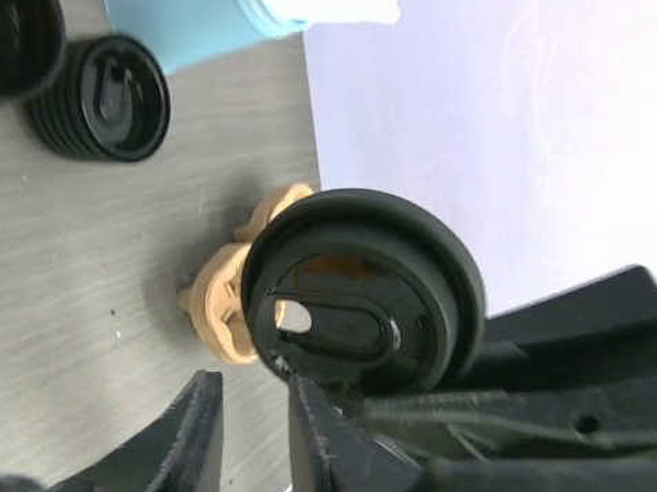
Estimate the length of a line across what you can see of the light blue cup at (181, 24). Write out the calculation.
Physical span ≈ 16.9 cm
Endpoints: (111, 24), (307, 24)
Span in the image = 307 - 111 = 196 px
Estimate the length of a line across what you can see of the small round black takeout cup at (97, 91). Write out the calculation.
Physical span ≈ 8.0 cm
Endpoints: (97, 39), (97, 160)
Span in the image = 160 - 39 = 121 px
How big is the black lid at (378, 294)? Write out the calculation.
Physical span ≈ 8.2 cm
Endpoints: (244, 271), (483, 312)
Span in the image = sqrt((483 - 244)^2 + (312 - 271)^2) = 242 px
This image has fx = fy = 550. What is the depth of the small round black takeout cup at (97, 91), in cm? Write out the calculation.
Distance = focal length * physical span / span in the image = 550 * 8.0 / 121 = 36.4 cm
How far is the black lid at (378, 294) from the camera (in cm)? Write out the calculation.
Distance = focal length * physical span / span in the image = 550 * 8.2 / 242 = 18.6 cm
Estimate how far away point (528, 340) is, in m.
0.204
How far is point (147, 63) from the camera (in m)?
0.405
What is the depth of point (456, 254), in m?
0.172
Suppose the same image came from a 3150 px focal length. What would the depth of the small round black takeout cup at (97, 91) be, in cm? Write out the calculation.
Distance = focal length * physical span / span in the image = 3150 * 8.0 / 121 = 208.3 cm
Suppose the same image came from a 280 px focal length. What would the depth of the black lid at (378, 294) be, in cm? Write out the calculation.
Distance = focal length * physical span / span in the image = 280 * 8.2 / 242 = 9.5 cm
